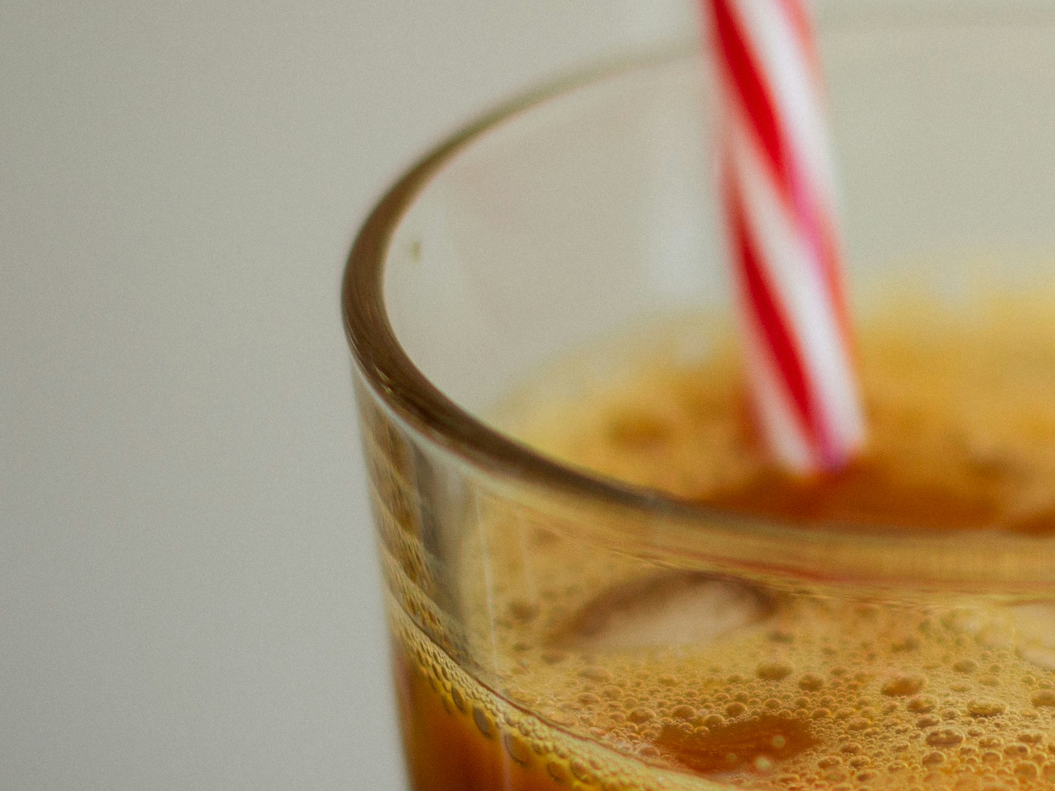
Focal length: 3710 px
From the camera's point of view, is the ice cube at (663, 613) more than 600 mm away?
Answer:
no
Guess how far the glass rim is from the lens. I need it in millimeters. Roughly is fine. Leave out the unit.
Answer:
234
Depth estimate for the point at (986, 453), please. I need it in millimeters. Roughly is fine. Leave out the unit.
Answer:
305
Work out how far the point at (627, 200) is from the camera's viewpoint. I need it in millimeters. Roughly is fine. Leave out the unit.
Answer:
307
